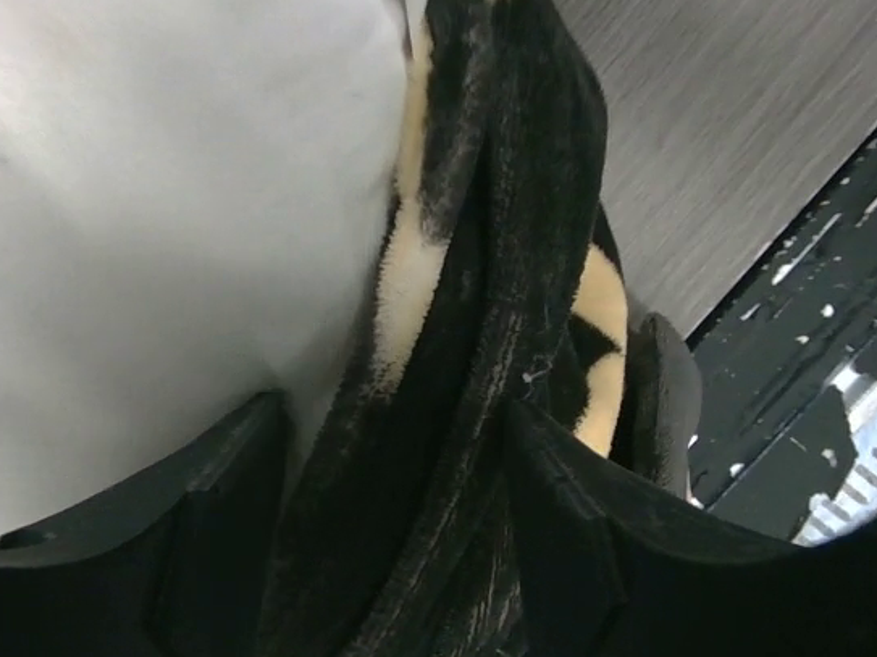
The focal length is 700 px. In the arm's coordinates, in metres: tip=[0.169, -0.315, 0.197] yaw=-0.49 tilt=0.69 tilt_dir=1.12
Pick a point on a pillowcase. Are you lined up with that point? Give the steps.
Pillowcase: at (478, 259)
Going straight down, the gripper lands at: (391, 410)
Error right in the picture ≈ 0.019 m
Error up in the picture ≈ 0.033 m
Picture right, in the arm's axes = (cos(yaw), sin(yaw)) = (cos(-0.49), sin(-0.49)) = (0.882, -0.471)
Picture up, in the arm's axes = (-sin(yaw), cos(yaw)) = (0.471, 0.882)
Move = error right × picture right + error up × picture up = 0.019 × (0.882, -0.471) + 0.033 × (0.471, 0.882) = (0.032, 0.020) m
New position = tip + move = (0.169, -0.315) + (0.032, 0.020) = (0.201, -0.295) m
Length of the move = √(0.032² + 0.020²) = 0.038 m
Lined up (within 0.02 m)? 0.038 ≥ 0.02, so no
